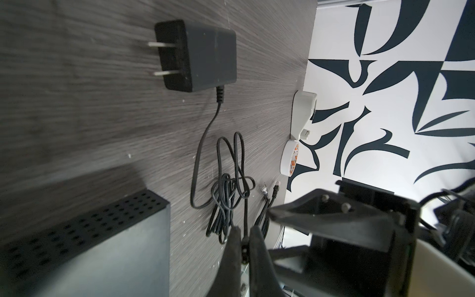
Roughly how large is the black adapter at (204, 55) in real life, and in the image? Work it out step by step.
Real size: about 5.2 cm
Endpoints: (159, 56), (236, 55)
Size in pixels = sqrt((236 - 159)^2 + (56 - 55)^2) = 77 px
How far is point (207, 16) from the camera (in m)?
0.13
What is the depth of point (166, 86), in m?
0.11
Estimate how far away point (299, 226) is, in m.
0.11
